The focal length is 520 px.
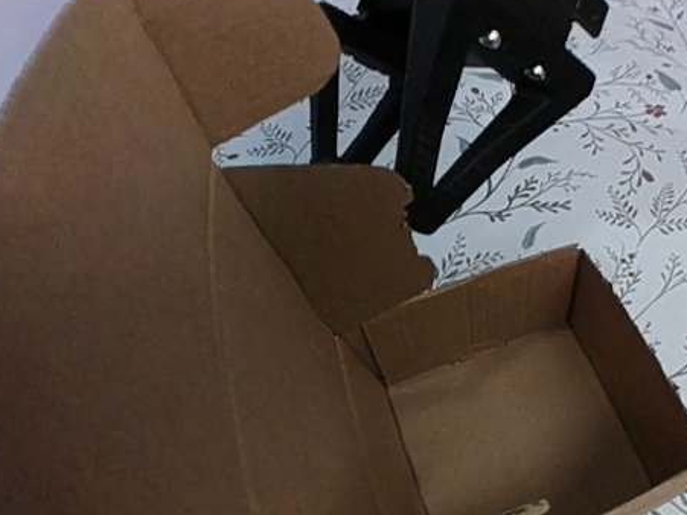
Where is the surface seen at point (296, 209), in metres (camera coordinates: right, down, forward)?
(-0.013, -0.013, 0.144)

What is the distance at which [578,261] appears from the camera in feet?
0.712

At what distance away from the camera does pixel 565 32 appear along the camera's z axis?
5.59 inches

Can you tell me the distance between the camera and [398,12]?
182 millimetres

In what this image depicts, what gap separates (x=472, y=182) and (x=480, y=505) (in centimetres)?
14.1

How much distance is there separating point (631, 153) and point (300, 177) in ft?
0.916

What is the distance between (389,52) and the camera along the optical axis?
205 mm

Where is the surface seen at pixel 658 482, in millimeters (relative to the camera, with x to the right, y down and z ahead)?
(135, 96, 181)

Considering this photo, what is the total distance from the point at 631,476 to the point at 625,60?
35.0 cm

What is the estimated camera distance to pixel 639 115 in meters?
0.338

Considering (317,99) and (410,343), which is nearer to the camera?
(317,99)

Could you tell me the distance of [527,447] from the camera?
215 millimetres

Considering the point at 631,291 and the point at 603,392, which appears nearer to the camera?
the point at 603,392

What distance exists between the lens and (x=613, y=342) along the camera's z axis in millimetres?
204

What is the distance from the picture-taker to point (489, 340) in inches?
9.63

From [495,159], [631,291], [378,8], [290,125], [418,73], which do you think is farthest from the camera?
[290,125]

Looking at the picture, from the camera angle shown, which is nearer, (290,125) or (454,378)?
(454,378)

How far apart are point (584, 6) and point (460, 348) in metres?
0.161

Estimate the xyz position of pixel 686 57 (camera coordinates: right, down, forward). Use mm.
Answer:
(302, -187, 375)

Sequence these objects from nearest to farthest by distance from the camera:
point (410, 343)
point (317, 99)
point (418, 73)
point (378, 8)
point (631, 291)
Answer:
1. point (418, 73)
2. point (378, 8)
3. point (317, 99)
4. point (410, 343)
5. point (631, 291)

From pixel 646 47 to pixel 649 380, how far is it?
35.5cm

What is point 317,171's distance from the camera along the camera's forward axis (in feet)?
0.444

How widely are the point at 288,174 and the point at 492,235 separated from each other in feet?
0.628
